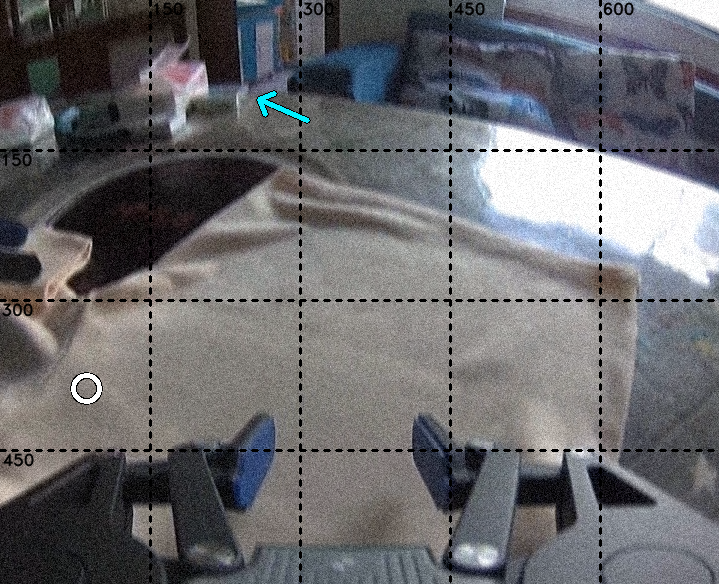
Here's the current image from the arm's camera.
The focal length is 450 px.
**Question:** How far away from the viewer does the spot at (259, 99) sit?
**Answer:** About 56.7 centimetres.

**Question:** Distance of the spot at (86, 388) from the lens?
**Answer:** About 18.0 centimetres.

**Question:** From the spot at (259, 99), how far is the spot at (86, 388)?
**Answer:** About 49.7 centimetres.

